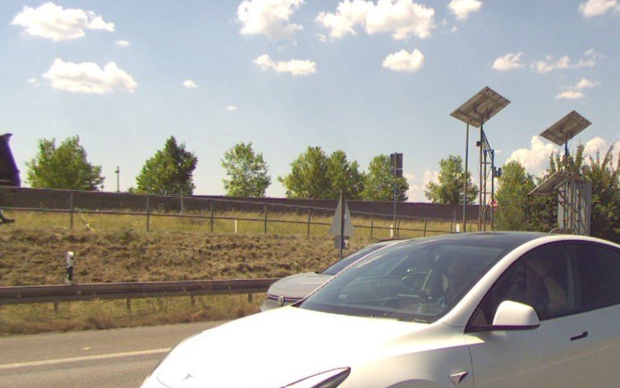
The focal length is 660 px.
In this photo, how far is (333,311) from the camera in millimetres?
4314

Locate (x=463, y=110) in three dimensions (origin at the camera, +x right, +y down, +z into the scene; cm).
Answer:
(514, -269, 2184)

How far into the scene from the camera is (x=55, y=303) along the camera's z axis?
47.9 ft

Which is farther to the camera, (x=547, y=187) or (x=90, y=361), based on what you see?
(x=547, y=187)

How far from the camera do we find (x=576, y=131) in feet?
84.6

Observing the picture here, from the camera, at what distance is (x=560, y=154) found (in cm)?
3070

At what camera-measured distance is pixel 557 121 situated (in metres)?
23.9

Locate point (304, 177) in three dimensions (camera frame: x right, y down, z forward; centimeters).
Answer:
(-28, -133, 5710)

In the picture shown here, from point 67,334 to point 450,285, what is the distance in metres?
8.00

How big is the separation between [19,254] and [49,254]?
623 millimetres

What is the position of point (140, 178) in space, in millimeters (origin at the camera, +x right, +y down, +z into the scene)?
(-17799, -1457, 74537)

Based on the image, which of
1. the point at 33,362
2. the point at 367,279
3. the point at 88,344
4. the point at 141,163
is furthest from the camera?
the point at 141,163

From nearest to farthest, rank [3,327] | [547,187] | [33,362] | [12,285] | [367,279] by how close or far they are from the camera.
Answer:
[367,279]
[33,362]
[3,327]
[12,285]
[547,187]

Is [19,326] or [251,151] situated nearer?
[19,326]

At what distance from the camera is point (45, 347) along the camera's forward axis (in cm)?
1000

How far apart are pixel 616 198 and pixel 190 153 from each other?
85.3 feet

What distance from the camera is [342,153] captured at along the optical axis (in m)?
76.8

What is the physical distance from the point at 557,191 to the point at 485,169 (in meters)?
7.88

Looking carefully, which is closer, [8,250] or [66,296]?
[66,296]

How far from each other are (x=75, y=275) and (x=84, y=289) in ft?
10.1

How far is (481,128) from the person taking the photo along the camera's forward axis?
877 inches

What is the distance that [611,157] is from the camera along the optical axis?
30560 millimetres

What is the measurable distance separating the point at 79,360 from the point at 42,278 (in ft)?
22.8
